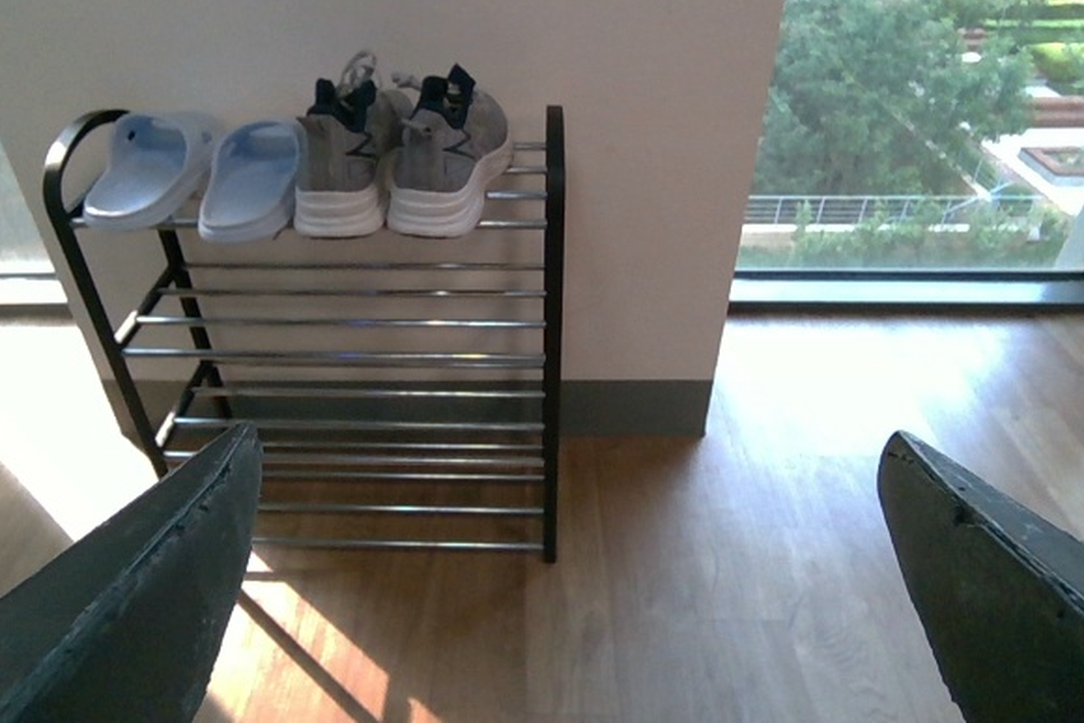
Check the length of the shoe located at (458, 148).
I'd say 14.8 centimetres.
